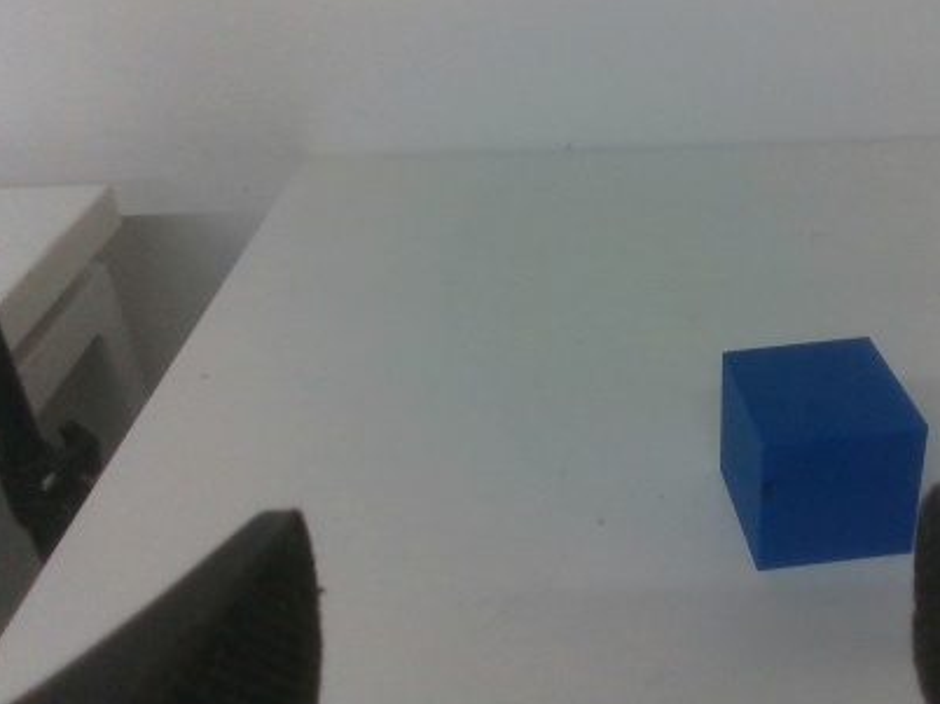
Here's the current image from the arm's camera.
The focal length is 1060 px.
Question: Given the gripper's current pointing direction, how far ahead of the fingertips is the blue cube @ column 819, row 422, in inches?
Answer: That'd be 7.0in.

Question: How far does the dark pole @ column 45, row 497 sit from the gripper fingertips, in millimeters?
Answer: The dark pole @ column 45, row 497 is 449mm away.

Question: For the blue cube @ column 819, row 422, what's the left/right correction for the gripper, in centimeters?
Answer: Probably 6.4cm to the right.

